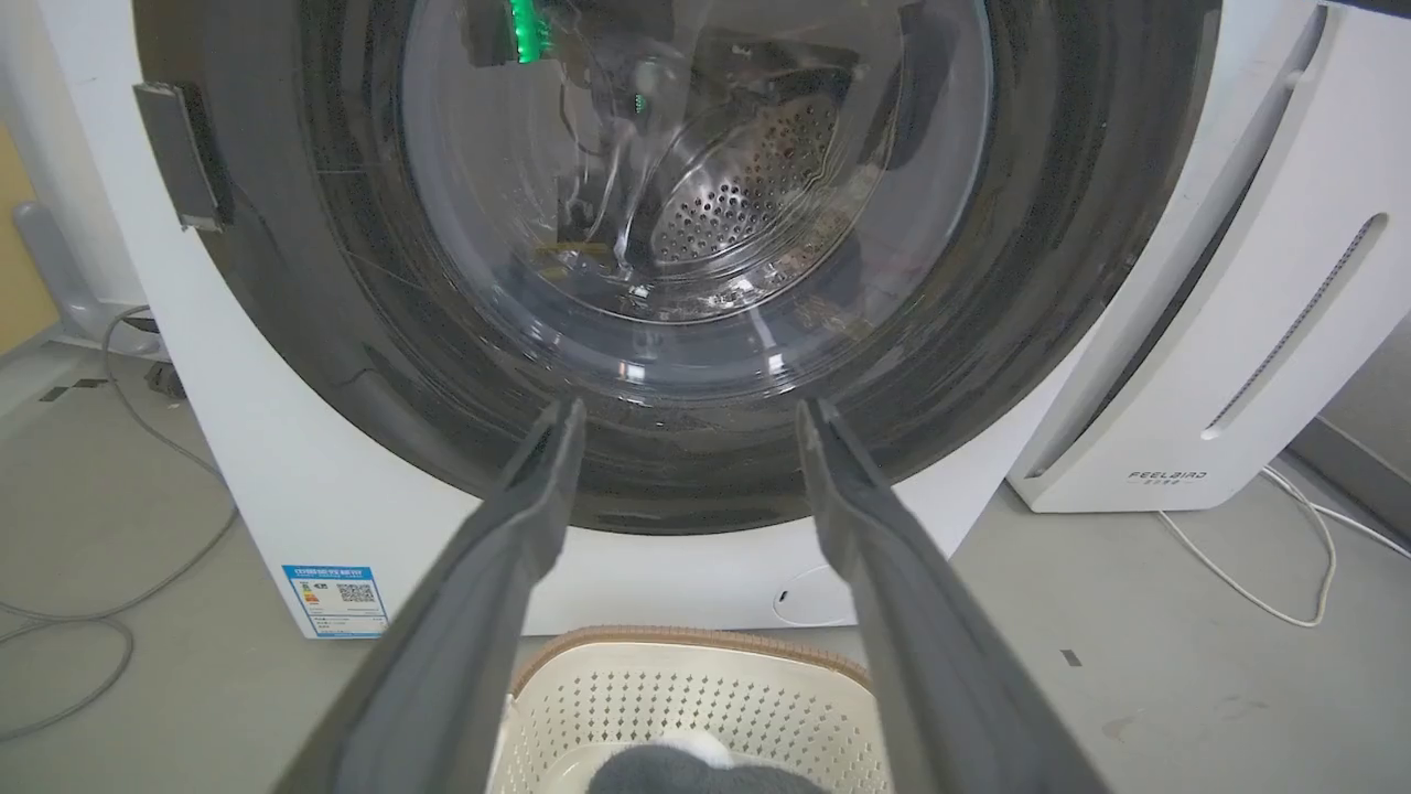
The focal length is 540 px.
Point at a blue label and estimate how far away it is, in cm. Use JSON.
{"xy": [334, 602], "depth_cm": 45.6}
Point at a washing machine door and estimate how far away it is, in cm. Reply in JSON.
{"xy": [331, 310], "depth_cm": 27.9}
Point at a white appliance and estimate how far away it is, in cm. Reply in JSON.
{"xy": [1267, 332], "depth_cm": 60.4}
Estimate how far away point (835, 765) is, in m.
0.409
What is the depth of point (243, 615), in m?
0.522
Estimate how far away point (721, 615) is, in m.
0.531
